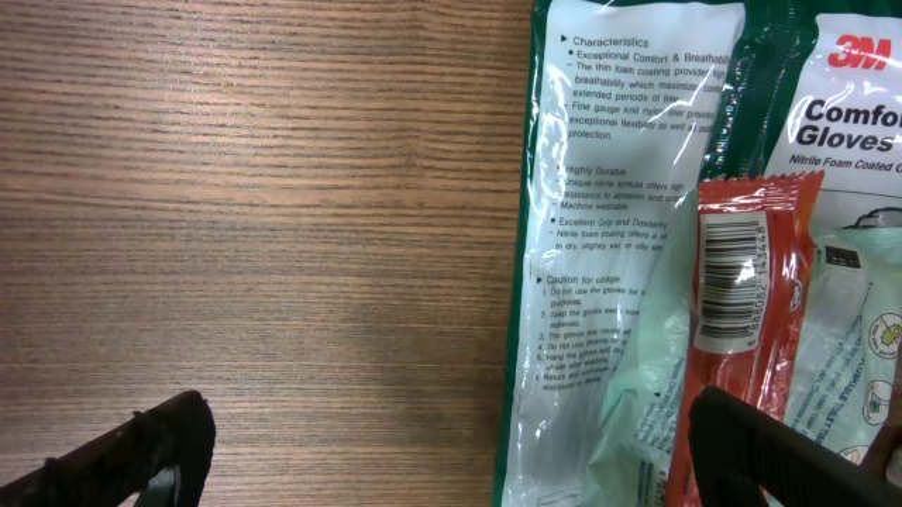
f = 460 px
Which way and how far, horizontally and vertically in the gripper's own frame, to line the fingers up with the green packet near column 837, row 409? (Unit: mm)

Right: 108 millimetres and down: 22 millimetres

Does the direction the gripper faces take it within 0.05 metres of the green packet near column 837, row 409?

No

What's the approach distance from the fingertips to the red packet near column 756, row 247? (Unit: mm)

About 20 millimetres

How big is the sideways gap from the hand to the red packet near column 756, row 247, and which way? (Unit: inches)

Right: 3 inches

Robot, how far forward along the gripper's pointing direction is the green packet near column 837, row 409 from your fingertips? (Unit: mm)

About 24 millimetres

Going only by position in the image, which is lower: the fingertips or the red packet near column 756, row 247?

The fingertips

